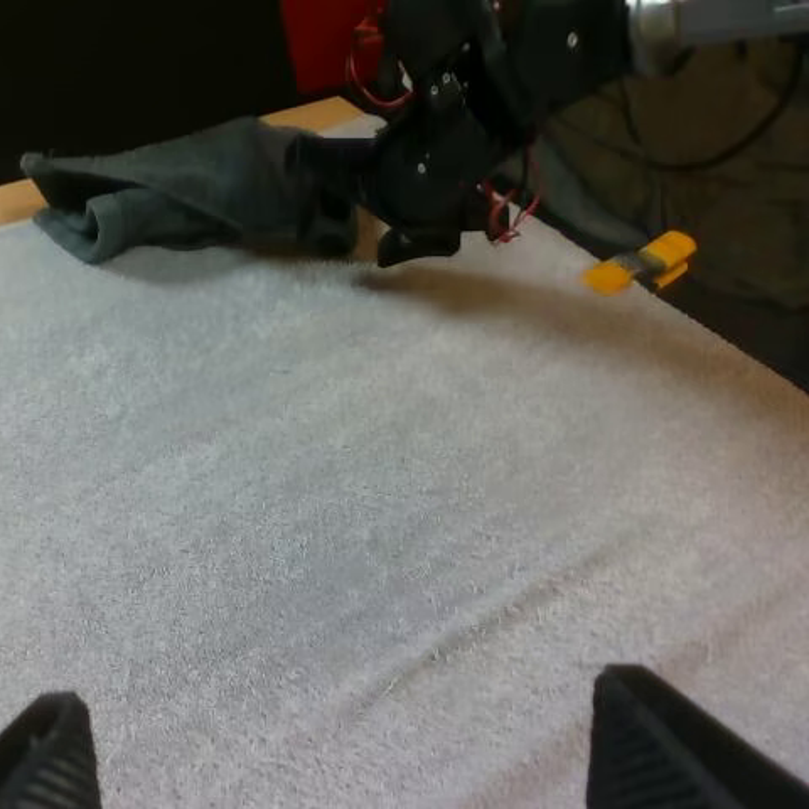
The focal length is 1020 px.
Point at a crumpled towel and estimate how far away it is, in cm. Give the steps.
Position in the image: (187, 194)
Opposite edges: (43, 194), (321, 186)
Span in the image = √((321 - 43)² + (194 - 186)²) = 278 px
Physical span ≈ 17.9 cm
Depth = focal length × physical span / span in the image = 1020 × 17.9 / 278 = 65.7 cm
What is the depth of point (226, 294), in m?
0.653
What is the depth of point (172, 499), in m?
0.533
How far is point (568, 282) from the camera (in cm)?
71.5
